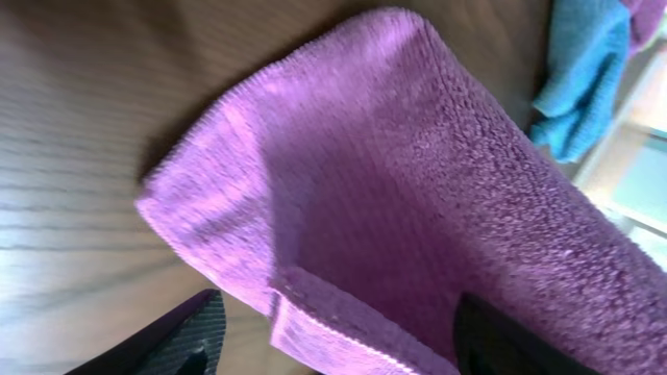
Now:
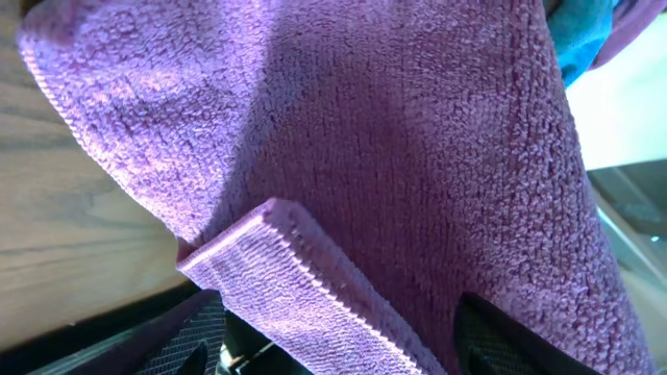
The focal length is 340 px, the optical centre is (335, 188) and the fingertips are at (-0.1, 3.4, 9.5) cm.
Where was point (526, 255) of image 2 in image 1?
[508, 240]
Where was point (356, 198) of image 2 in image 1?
[381, 244]
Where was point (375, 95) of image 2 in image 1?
[364, 162]
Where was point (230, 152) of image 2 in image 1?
[273, 237]
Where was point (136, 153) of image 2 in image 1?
[213, 254]
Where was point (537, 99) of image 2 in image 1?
[463, 117]
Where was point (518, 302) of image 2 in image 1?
[525, 286]
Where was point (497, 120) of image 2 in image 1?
[445, 144]
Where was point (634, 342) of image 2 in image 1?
[652, 291]
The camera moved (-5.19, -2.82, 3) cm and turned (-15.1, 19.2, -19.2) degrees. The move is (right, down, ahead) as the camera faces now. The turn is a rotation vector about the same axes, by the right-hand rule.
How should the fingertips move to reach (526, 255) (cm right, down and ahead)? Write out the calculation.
In image 1: (508, 240)
Lens distortion: small
Corrected for the turn = (508, 240) rotated by (15.1, -19.2, 19.2) degrees = (372, 180)
Disparity in x = 372 - 526 = -154 px
Pixels from centre = 372 - 335 = 37 px
Depth = (focal length · move right - pixels from centre · move ahead) / disparity = (340 · (-5.19) - 37 · 3) / (-154) = (-1764.6 - 111) / (-154) = -1875.6 / (-154) = 12.2 cm
Right of the camera = (x - centre x) · depth / focal length = (526 - 335) · 12.2 / 340 = 6.9 cm
Down from the camera = (y - centre y) · depth / focal length = (255 - 188) · 12.2 / 340 = 2.4 cm
Offset = (right, down, depth) - fingertips = (6.9, 2.4, 12.2) - (-0.1, 3.4, 9.5) = (7.0, -1.0, 2.7) cm
Would the fingertips close on that exact spot? no
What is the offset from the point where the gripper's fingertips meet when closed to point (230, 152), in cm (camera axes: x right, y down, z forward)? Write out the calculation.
In image 1: (273, 237)
Lens distortion: small
Corrected for the turn = (273, 237) rotated by (15.1, -19.2, 19.2) degrees = (144, 101)
Disparity in x = 144 - 230 = -86 px
Pixels from centre = 144 - 335 = -191 px
Depth = (focal length · move right - pixels from centre · move ahead) / disparity = (340 · (-5.19) - (-191) · 3) / (-86) = (-1764.6 - (-573)) / (-86) = -1191.6 / (-86) = 13.9 cm
Right of the camera = (x - centre x) · depth / focal length = (230 - 335) · 13.9 / 340 = -4.3 cm
Down from the camera = (y - centre y) · depth / focal length = (152 - 188) · 13.9 / 340 = -1.5 cm
Offset = (right, down, depth) - fingertips = (-4.3, -1.5, 13.9) - (-0.1, 3.4, 9.5) = (-4.2, -4.9, 4.4) cm
Would the fingertips close on that exact spot? no
